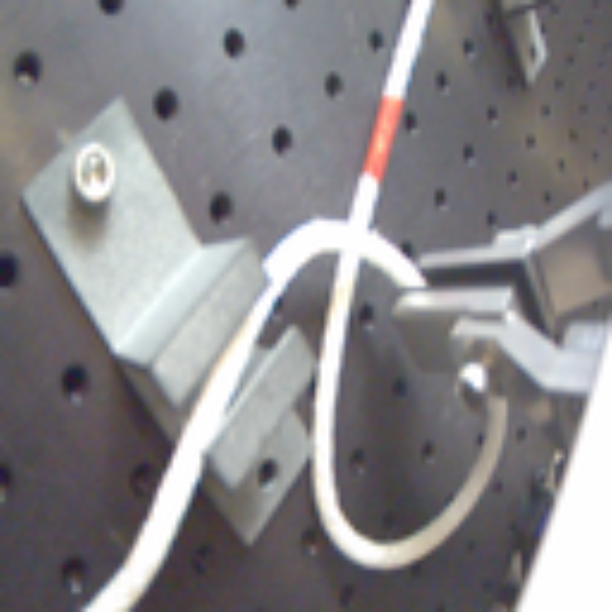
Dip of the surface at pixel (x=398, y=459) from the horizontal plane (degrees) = 0
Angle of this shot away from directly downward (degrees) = 36
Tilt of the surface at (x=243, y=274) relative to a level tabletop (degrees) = 2
